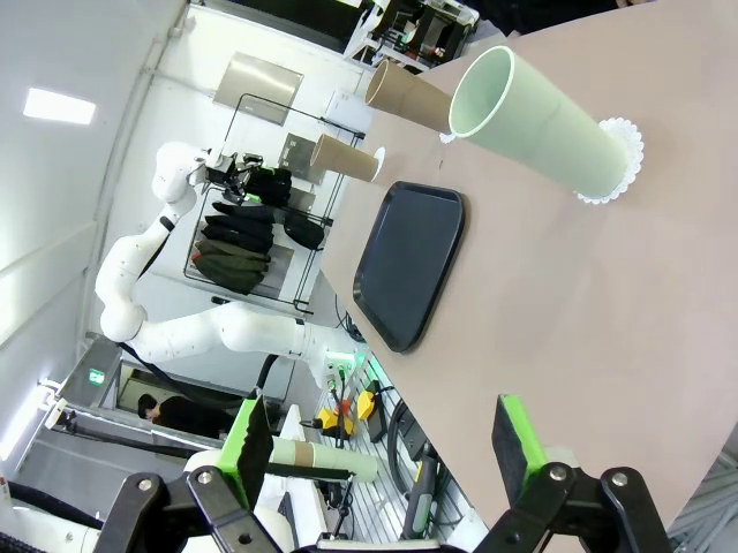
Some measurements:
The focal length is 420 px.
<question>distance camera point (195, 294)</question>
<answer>4.2 m</answer>
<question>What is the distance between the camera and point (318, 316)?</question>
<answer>4.2 m</answer>
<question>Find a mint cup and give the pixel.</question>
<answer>(535, 113)</answer>
